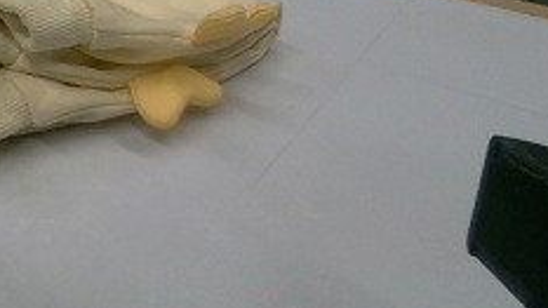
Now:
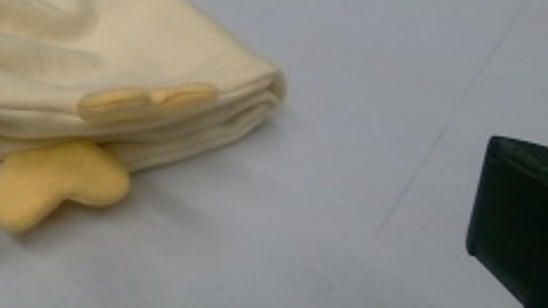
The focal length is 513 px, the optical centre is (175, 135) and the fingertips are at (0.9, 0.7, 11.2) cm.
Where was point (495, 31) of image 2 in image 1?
[376, 28]
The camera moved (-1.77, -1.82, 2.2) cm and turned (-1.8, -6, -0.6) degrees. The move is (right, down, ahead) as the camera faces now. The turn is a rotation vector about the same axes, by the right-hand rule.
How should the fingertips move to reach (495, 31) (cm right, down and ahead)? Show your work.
Match in image 1: (376, 28)
Lens distortion: small
Corrected for the turn = (376, 28) rotated by (1.8, 6, 0.6) degrees = (444, 8)
Shift in x = 444 - 495 = -51 px
Pixels from centre = 444 - 175 = 269 px
Depth = (focal length * move right - pixels from centre * move ahead) / shift = (513 * (-1.77) - 269 * 2.2) / (-51) = (-908.01 - 591.8) / (-51) = -1499.81 / (-51) = 29.4 cm
Right of the camera: about 18.5 cm
Down from the camera: about -6.0 cm
Offset = (right, down, depth) - fingertips = (18.5, -6.0, 29.4) - (0.9, 0.7, 11.2) = (17.6, -6.7, 18.2) cm
Between the fingers? no
